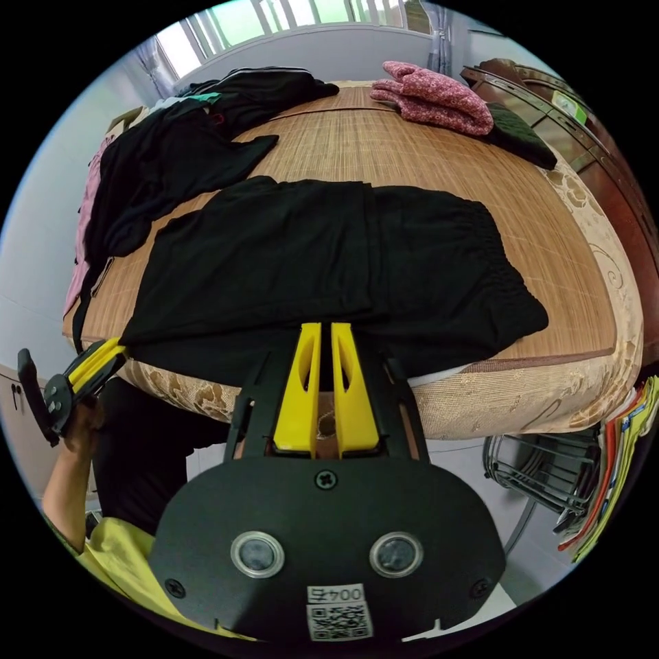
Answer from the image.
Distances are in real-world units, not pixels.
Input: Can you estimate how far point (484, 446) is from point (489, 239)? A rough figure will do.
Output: Estimated: 83 centimetres.
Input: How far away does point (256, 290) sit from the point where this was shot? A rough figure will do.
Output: Point (256, 290) sits about 17 centimetres away.
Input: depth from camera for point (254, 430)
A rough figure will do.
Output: Depth: 6 centimetres.
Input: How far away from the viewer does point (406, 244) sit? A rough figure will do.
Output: That's 16 centimetres.
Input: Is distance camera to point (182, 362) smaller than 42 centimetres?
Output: yes
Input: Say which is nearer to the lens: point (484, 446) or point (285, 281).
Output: Point (285, 281) is the nearer one.
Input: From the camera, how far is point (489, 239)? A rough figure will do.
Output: 15 centimetres or so.
